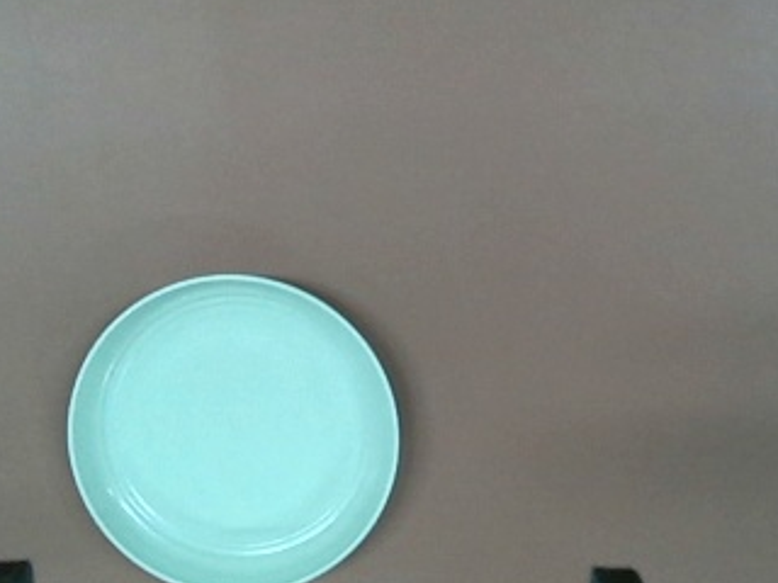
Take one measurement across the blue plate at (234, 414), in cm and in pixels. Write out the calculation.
Physical size: about 19.8 cm
Edges: (69, 436), (397, 436)
Apparent size = 397 - 69 = 328 px
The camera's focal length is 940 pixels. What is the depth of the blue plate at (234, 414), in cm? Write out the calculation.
Depth = focal length * physical size / apparent size = 940 * 19.8 / 328 = 56.7 cm
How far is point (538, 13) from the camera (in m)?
0.553
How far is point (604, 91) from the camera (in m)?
0.558
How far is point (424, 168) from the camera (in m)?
0.565
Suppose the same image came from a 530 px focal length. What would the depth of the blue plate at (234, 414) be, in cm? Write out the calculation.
Depth = focal length * physical size / apparent size = 530 * 19.8 / 328 = 32.0 cm
